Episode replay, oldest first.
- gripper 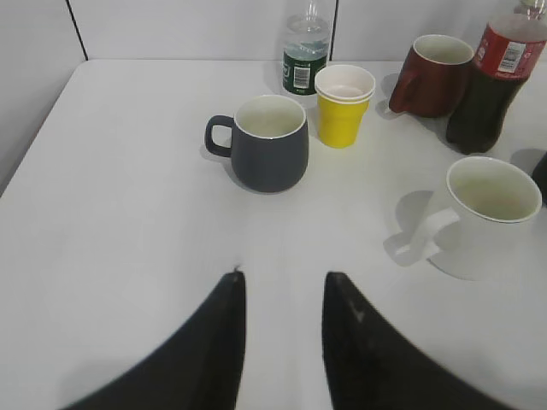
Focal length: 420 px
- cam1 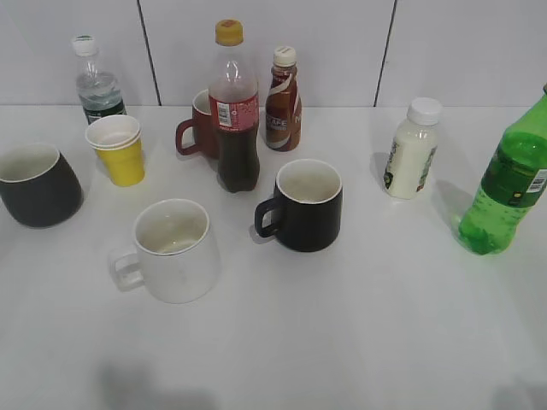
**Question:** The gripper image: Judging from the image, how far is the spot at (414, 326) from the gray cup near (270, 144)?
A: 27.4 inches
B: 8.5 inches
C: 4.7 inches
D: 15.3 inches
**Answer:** B

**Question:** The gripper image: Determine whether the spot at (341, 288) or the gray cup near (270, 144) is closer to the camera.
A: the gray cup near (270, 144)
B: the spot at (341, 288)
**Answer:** B

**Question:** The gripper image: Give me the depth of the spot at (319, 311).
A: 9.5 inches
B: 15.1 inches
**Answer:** B

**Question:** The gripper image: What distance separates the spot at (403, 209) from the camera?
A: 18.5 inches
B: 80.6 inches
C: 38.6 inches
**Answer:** A

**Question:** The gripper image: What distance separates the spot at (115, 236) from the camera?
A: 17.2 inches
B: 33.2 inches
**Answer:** A

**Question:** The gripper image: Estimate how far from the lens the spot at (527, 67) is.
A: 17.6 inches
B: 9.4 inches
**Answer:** A

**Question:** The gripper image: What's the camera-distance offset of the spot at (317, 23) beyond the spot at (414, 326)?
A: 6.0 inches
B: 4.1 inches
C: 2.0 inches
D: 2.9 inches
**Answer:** A

